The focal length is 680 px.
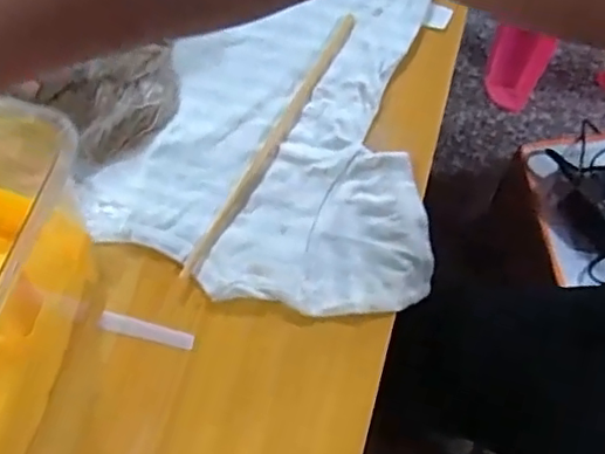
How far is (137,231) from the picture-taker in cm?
43.2

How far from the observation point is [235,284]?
0.41 m

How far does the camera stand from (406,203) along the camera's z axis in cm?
43.7

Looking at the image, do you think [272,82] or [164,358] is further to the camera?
[272,82]

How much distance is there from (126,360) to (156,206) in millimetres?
100

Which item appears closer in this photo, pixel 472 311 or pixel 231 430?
pixel 231 430

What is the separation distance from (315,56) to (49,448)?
1.001ft

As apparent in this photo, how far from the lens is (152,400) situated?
39.4 cm

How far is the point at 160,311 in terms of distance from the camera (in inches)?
16.30

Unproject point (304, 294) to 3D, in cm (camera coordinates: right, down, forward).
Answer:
(0.1, 4.1, 41.2)

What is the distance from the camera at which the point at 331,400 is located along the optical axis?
0.40 metres

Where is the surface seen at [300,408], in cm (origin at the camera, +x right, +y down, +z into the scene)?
(-0.1, 10.6, 39.6)

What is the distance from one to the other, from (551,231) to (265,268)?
0.46 meters

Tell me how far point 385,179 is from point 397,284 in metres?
0.07

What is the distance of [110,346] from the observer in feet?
1.33

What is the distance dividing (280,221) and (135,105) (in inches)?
4.89

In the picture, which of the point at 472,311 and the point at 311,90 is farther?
the point at 472,311

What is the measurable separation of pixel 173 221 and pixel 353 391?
154 millimetres

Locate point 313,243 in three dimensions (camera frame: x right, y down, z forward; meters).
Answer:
(0.007, 0.011, 0.427)

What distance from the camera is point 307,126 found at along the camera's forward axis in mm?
462

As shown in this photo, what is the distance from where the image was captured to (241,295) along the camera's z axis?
0.41 meters

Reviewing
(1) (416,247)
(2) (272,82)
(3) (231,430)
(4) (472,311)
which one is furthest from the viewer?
(4) (472,311)

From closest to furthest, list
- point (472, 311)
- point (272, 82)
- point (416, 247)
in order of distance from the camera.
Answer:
point (416, 247) < point (272, 82) < point (472, 311)
